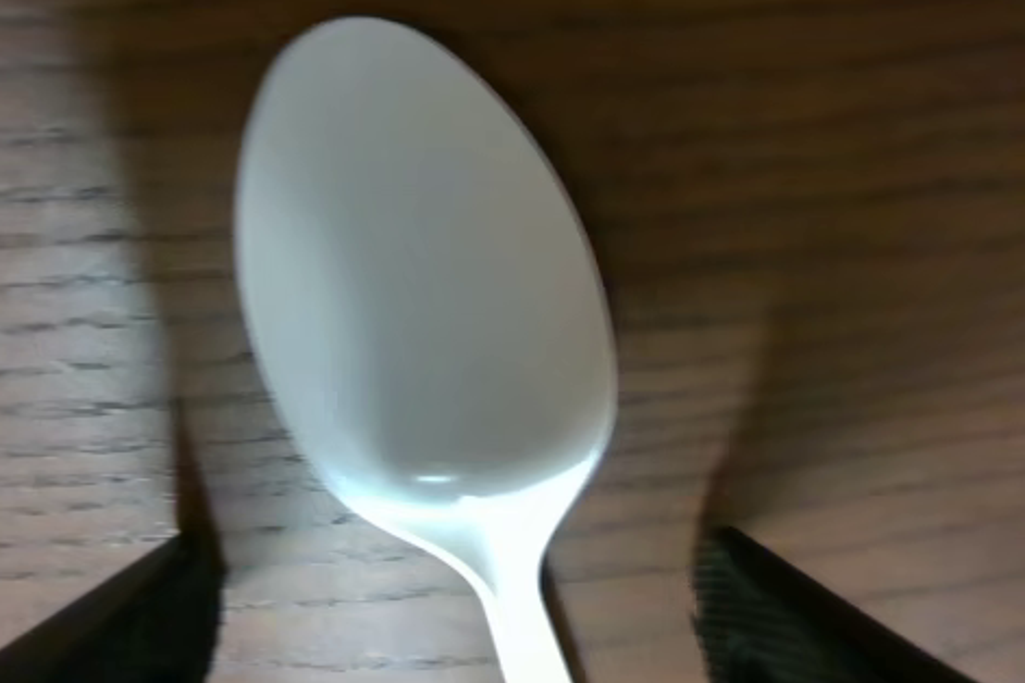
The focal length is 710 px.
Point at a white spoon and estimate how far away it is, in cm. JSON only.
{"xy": [418, 279], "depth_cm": 6.9}
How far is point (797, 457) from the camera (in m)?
0.089
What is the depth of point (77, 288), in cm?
7.3
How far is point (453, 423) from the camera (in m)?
0.077
